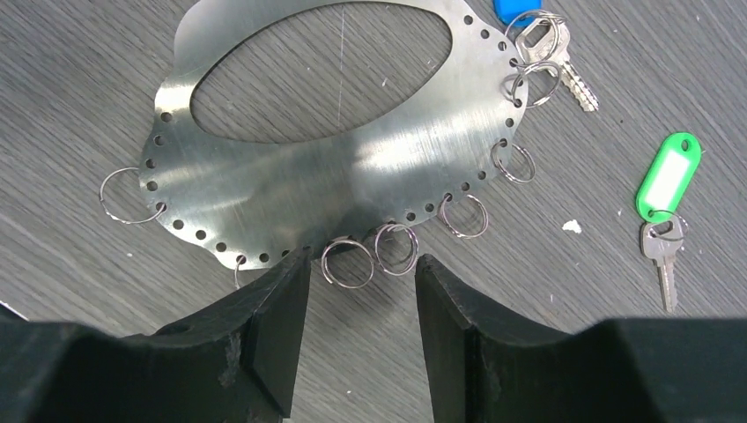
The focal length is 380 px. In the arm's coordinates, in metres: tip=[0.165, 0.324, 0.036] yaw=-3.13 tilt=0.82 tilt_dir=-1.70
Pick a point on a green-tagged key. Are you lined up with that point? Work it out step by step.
Green-tagged key: pixel (665, 184)
Going straight down, the gripper lands at: (353, 252)
Error right in the image ≈ 0.160 m
Error up in the image ≈ 0.031 m
Image right, in the arm's axes = (cos(yaw), sin(yaw)) = (cos(-3.13), sin(-3.13)) = (-1.000, -0.012)
Image up, in the arm's axes = (-sin(yaw), cos(yaw)) = (0.012, -1.000)
Move = error right · image right + error up · image up = 0.160 · (-1.000, -0.012) + 0.031 · (0.012, -1.000) = (-0.160, -0.033) m
New position = tip + move = (0.165, 0.324) + (-0.160, -0.033) = (0.005, 0.291) m
Length of the move = √((-0.160)² + (-0.033)²) = 0.163 m
Lined up (within 0.02 m)? 0.163 ≥ 0.02, so no
